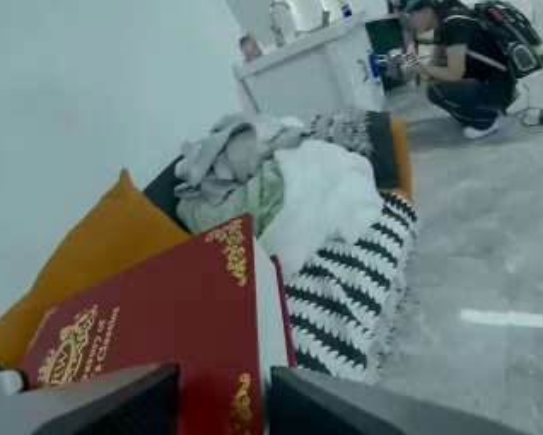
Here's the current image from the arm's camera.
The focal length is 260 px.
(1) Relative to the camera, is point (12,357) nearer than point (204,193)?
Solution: yes
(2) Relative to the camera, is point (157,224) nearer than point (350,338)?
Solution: no
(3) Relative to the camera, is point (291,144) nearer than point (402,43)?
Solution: yes
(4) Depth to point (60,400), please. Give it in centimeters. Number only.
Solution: 5.1
